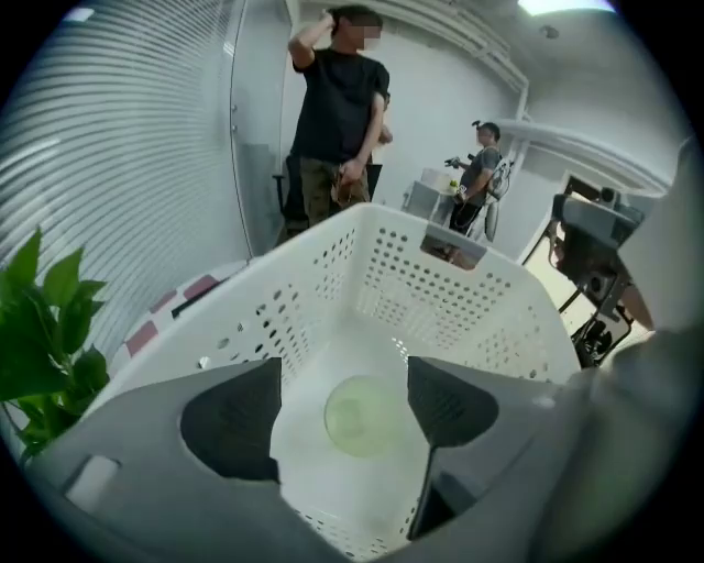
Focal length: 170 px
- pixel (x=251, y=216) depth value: 98.5 centimeters
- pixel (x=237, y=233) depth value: 81.4 centimeters
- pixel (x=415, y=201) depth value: 214.2 centimeters
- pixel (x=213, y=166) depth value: 49.9 centimeters
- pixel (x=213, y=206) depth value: 56.5 centimeters
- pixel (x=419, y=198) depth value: 204.1 centimeters
